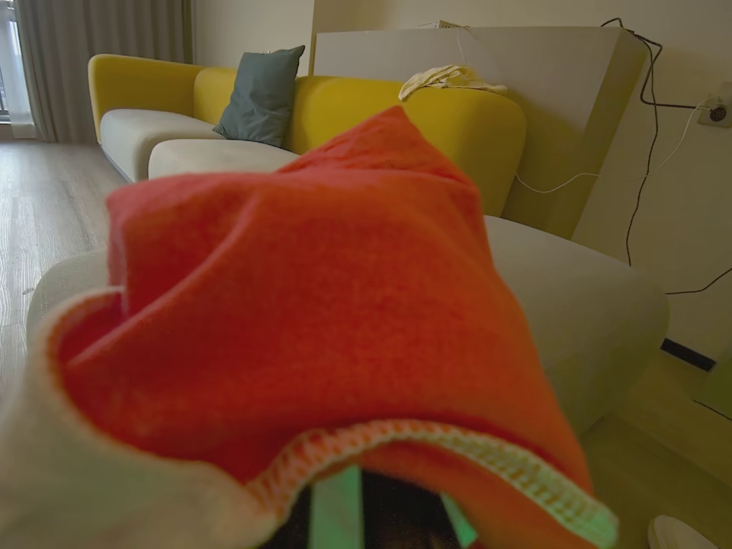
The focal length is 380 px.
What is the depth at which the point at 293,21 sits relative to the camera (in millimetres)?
2156

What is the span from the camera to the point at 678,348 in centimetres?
129.3

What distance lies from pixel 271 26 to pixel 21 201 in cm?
175.0

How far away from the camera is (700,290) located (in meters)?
1.23

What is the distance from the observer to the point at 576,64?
3.724ft

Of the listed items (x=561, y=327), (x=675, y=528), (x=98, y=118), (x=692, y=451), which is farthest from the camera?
(x=98, y=118)

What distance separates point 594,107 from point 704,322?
74.9cm

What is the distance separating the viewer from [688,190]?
1.21 meters

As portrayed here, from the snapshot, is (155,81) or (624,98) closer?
(624,98)

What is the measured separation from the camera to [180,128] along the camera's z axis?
1.71 m

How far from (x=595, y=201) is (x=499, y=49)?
2.047 ft

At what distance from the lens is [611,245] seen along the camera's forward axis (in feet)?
4.54

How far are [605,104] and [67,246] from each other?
1.83 m

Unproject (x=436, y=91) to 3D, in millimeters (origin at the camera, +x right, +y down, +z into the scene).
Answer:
(218, -571, 1199)

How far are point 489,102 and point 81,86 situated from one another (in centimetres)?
334.8

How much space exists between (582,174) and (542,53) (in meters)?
0.40

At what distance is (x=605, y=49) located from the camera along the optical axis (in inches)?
42.51

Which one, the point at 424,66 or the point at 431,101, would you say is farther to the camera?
the point at 424,66

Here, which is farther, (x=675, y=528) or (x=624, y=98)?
(x=624, y=98)

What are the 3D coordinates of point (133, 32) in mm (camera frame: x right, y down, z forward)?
(-1940, -2032, 2958)

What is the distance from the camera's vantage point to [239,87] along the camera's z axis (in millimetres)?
1764

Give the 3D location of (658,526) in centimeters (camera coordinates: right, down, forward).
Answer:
(51.6, 44.6, 68.8)

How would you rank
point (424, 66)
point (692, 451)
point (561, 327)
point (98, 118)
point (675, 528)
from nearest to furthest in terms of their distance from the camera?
1. point (561, 327)
2. point (675, 528)
3. point (692, 451)
4. point (424, 66)
5. point (98, 118)
